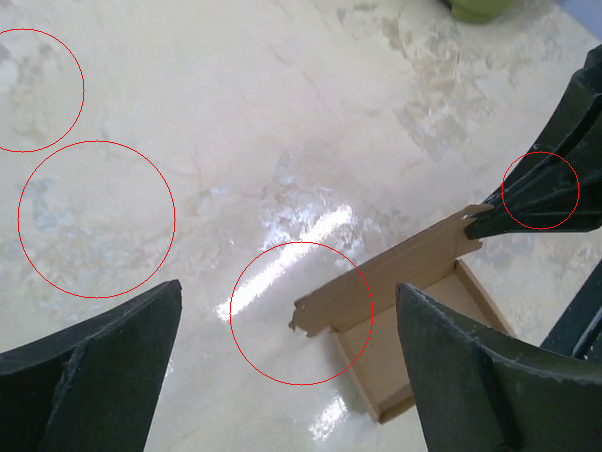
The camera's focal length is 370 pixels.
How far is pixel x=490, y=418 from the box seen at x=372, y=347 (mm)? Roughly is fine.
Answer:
Roughly 275 mm
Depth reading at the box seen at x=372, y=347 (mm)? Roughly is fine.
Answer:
Roughly 338 mm
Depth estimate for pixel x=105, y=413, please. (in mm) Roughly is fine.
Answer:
Roughly 92 mm
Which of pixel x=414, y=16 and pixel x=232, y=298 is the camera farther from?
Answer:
Pixel x=414, y=16
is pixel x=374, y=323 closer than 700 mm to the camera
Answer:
Yes
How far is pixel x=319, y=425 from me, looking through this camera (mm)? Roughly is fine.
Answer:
Roughly 322 mm
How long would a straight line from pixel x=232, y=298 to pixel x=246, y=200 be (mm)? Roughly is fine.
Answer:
Roughly 102 mm
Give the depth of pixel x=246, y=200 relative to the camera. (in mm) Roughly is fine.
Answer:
Roughly 380 mm
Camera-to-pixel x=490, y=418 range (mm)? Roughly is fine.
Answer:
Roughly 73 mm
